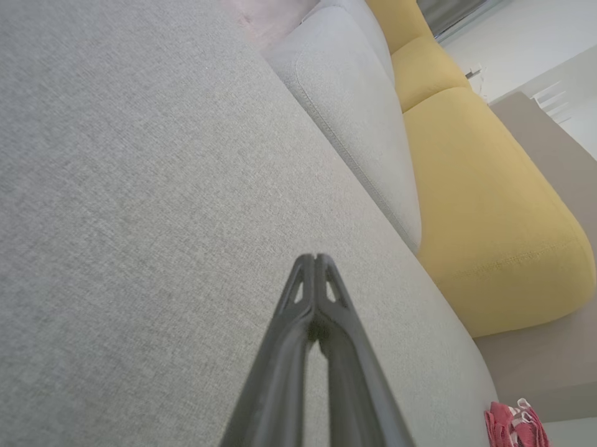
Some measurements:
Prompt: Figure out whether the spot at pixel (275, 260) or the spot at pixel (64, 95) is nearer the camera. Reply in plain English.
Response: That would be the spot at pixel (64, 95).

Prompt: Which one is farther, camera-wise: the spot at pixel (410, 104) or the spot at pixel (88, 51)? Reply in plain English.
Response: The spot at pixel (410, 104), I'd say.

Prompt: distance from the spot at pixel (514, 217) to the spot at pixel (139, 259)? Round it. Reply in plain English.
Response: Roughly 83 centimetres in a straight line.

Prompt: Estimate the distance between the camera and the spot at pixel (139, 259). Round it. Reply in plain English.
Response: 15 centimetres, roughly.

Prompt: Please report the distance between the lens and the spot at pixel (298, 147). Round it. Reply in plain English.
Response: 33 centimetres from the camera.

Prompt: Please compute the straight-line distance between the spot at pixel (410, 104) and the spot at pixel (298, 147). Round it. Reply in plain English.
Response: 149 centimetres or so.

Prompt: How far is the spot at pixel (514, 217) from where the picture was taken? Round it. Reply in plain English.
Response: Around 71 centimetres.

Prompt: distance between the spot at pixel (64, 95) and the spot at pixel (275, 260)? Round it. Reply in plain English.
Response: Estimated: 15 centimetres.

